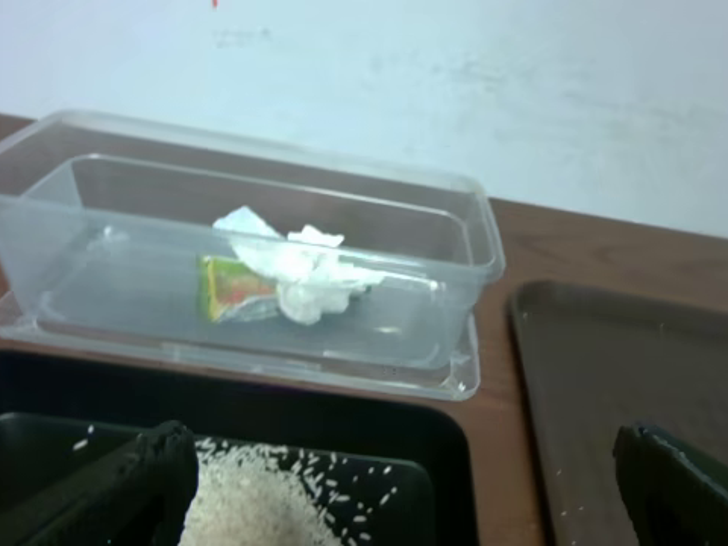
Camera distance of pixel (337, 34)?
Estimated at 538 millimeters.
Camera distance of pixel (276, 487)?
Estimated at 269 millimeters.
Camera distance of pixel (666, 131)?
Estimated at 561 millimeters.
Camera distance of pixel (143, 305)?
Estimated at 332 millimeters.
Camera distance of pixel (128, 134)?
Estimated at 385 millimeters.
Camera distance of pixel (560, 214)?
Estimated at 613 millimeters.
